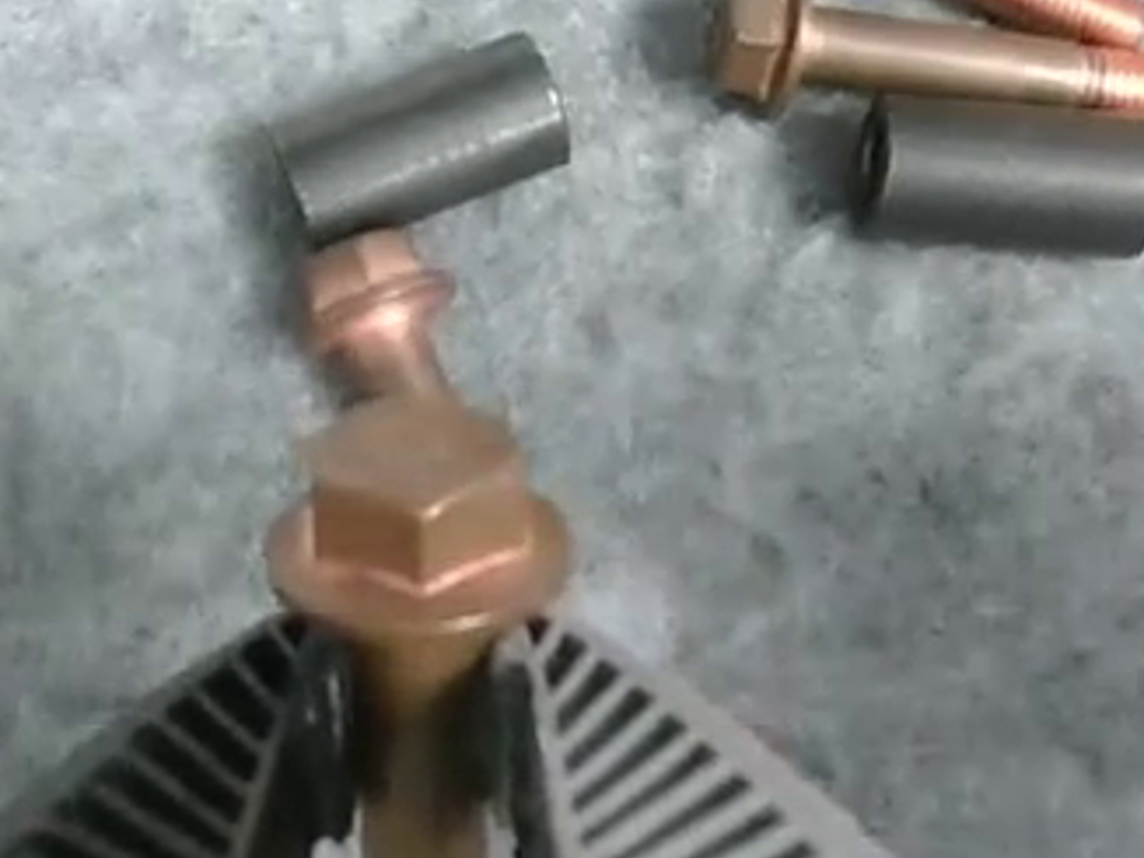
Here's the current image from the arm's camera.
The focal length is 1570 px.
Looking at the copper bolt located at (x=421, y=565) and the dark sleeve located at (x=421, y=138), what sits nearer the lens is the copper bolt.
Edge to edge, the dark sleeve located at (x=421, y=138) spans 1.8 centimeters.
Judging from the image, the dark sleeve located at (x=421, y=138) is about 3.5 centimeters long.
